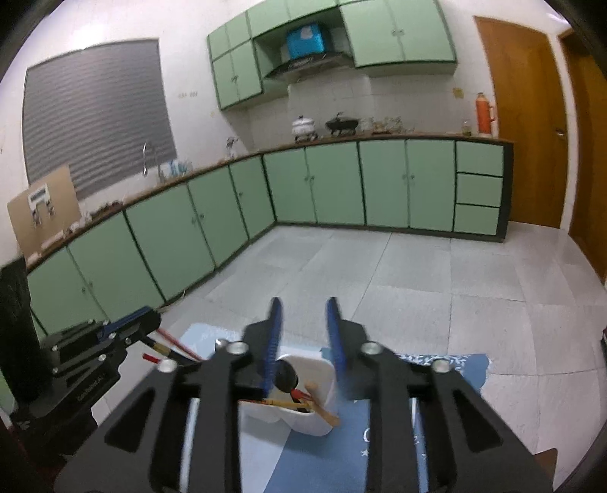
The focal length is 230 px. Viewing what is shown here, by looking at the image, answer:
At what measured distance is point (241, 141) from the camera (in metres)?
2.488

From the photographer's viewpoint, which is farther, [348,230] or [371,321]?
[348,230]

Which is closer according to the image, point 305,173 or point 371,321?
point 371,321

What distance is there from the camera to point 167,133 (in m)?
1.686

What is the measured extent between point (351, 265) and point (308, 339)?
64.6cm

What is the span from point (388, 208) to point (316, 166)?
0.686 metres

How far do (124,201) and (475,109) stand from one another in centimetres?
280.0

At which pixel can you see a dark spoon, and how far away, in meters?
(285, 374), 0.240 meters

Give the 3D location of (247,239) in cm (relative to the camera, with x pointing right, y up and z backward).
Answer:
(-50.6, 8.0, -203.3)

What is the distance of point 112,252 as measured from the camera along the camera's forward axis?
3.404 ft

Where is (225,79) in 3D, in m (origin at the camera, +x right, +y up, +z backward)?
(-0.839, 1.800, -1.890)

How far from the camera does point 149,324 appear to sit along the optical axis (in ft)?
0.504

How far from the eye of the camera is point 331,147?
1.715 meters

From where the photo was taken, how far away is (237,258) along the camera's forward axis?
1917mm

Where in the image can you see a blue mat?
[323,455]

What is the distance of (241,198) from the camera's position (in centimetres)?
192.3

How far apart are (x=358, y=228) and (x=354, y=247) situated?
31.4 cm

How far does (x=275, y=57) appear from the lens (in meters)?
1.829

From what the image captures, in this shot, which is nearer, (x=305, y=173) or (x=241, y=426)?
(x=241, y=426)
